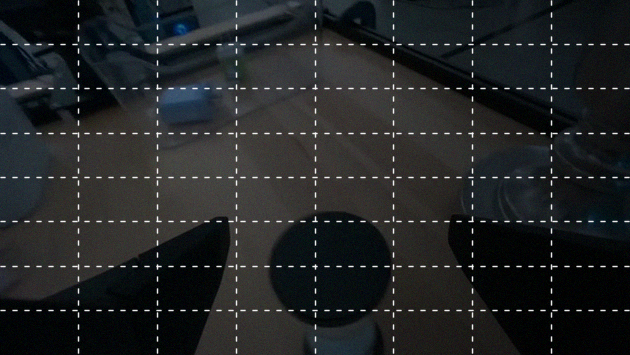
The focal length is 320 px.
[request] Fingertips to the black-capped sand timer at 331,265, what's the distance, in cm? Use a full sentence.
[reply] Distance from the claw tips to the black-capped sand timer at 331,265 is estimated at 2 centimetres.
